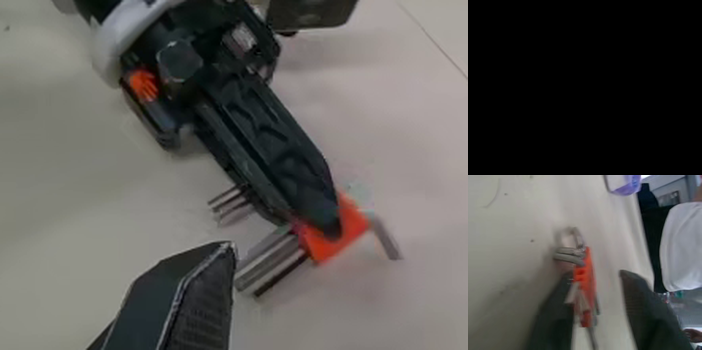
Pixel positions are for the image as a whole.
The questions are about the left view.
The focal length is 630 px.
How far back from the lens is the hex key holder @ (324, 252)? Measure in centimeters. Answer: 24.5 cm
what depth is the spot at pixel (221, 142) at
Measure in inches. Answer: 10.0 in
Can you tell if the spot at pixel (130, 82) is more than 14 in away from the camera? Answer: nope
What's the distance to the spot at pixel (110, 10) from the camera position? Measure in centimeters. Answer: 25.6 cm
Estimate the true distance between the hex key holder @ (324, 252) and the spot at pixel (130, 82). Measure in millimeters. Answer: 102 mm
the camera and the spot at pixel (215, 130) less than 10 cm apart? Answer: nope
